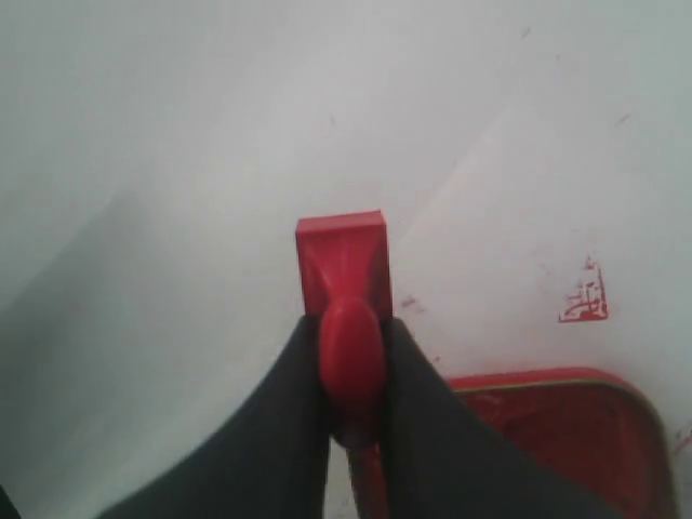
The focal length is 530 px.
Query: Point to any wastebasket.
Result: No wastebasket in this image.
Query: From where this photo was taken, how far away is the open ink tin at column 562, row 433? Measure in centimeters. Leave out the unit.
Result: 22.2
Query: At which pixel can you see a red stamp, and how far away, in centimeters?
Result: column 344, row 260, 11.0 centimeters
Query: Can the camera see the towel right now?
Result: No.
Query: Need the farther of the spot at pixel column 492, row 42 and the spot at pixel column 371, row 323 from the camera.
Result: spot at pixel column 492, row 42
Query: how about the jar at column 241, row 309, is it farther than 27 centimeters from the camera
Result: Not in frame.
